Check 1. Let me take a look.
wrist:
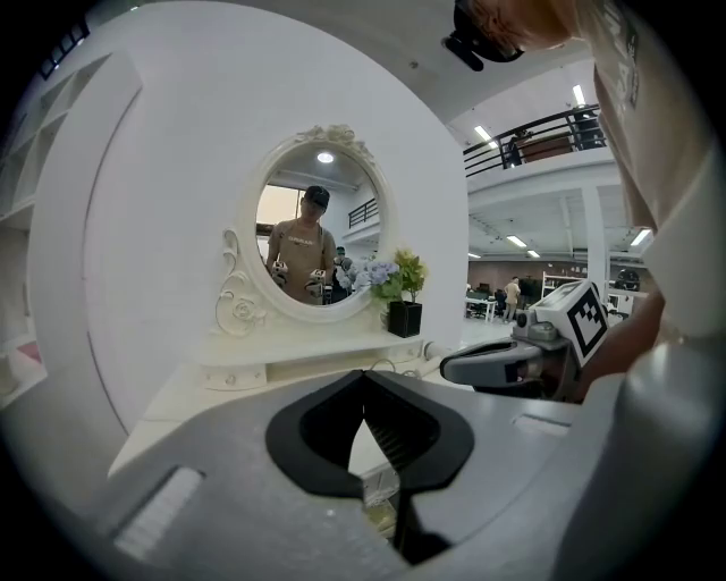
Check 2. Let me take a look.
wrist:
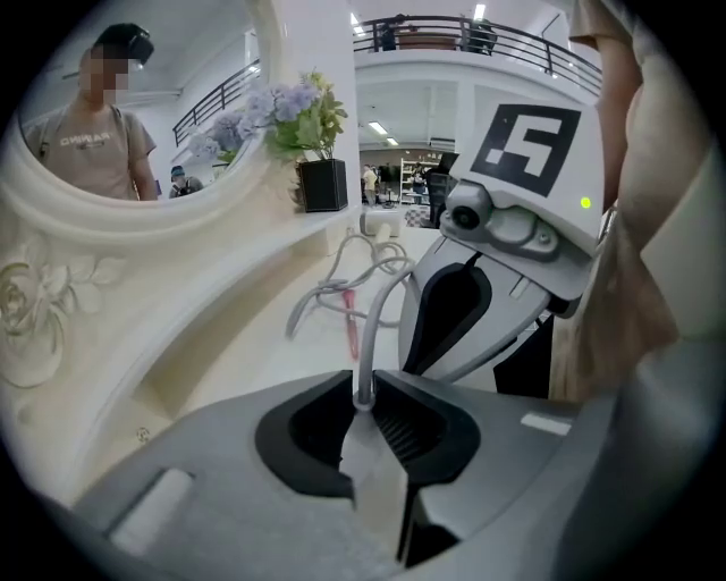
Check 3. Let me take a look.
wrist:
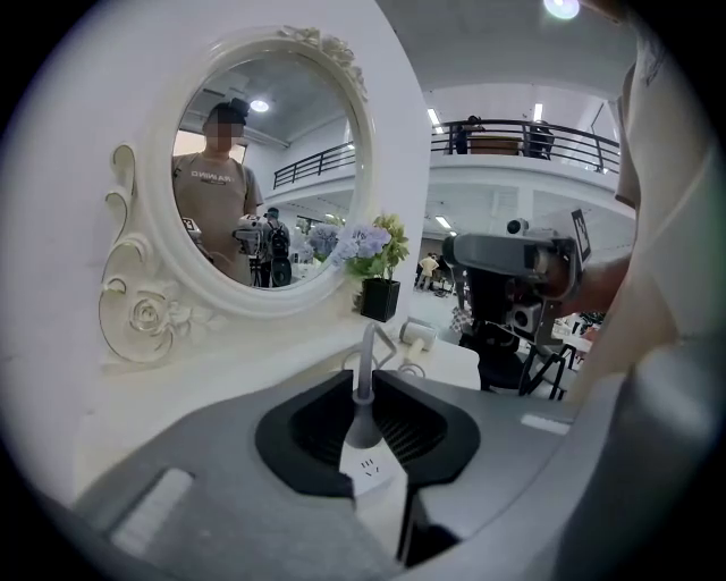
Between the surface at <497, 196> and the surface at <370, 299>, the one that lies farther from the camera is the surface at <497, 196>.
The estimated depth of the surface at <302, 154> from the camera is 3.698 m.
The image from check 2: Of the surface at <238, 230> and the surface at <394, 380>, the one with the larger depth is the surface at <238, 230>.
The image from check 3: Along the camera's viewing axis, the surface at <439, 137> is 2.609 m out.
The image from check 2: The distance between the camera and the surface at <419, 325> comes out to 0.121 m.
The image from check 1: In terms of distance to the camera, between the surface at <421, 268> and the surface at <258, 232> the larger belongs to the surface at <421, 268>.
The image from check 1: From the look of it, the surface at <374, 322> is 0.662 m from the camera.
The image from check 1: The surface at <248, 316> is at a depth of 0.445 m.
